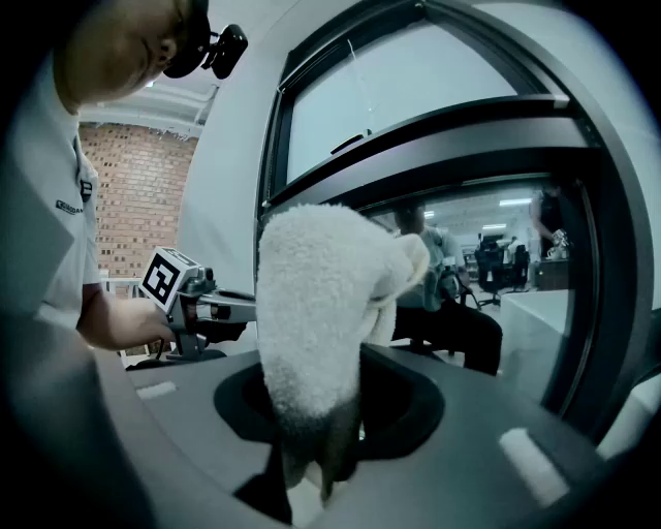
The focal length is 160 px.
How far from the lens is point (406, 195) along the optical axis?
0.317m

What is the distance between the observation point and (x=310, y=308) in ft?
0.236

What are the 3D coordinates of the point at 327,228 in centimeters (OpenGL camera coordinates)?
(-0.2, 1.7, -7.7)

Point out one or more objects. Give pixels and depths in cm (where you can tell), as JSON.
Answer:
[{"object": "cloth", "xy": [320, 300], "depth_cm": 7.2}, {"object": "glass", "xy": [485, 269]}]

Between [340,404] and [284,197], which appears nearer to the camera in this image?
[340,404]

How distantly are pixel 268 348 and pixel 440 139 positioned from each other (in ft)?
1.195

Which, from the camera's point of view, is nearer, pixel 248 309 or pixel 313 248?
pixel 313 248

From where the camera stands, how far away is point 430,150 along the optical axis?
213 millimetres

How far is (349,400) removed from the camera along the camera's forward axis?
0.255 ft

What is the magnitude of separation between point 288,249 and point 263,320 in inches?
1.46

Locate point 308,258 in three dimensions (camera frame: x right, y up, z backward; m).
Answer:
(-0.011, 0.002, -0.072)

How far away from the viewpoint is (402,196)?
32.3cm

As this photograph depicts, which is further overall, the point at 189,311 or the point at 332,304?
the point at 189,311

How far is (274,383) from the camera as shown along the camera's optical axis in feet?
0.222

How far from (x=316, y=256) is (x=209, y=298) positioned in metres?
0.212

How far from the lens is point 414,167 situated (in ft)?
0.767

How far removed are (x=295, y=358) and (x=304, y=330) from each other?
0.049ft

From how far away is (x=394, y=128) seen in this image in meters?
0.240
